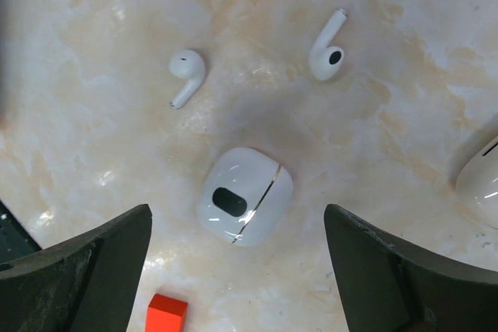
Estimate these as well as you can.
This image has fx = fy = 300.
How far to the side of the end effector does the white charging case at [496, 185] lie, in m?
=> My estimate is 0.117 m right.
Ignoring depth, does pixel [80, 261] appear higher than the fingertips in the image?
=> No.
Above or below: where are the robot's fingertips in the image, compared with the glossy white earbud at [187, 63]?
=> The robot's fingertips appear below the glossy white earbud at [187, 63] in the image.
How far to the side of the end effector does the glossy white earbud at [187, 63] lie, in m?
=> My estimate is 0.025 m left.
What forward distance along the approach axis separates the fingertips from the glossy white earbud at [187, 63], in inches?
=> Approximately 2.2 in.
